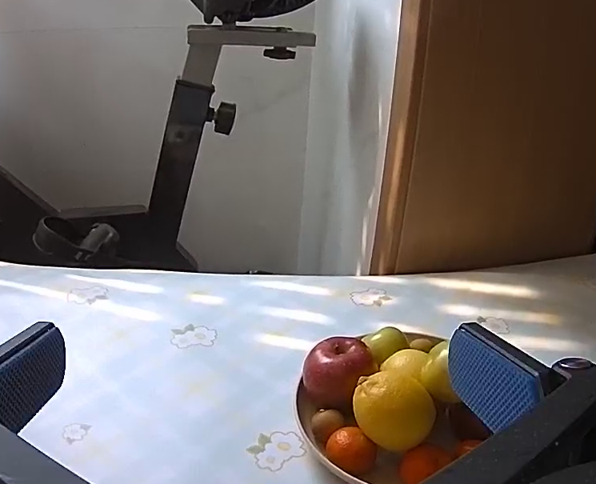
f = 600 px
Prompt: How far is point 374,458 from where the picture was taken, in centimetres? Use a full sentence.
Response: From the lens, point 374,458 is about 42.5 cm away.

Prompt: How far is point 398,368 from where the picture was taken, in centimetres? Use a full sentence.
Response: From the lens, point 398,368 is about 46.4 cm away.

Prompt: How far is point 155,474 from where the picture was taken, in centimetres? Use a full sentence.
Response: From the lens, point 155,474 is about 41.7 cm away.

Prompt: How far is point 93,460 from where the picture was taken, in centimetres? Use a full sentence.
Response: From the lens, point 93,460 is about 42.0 cm away.

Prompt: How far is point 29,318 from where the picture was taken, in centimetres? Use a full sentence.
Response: From the lens, point 29,318 is about 56.5 cm away.

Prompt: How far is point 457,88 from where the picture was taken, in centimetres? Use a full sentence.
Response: From the lens, point 457,88 is about 63.8 cm away.

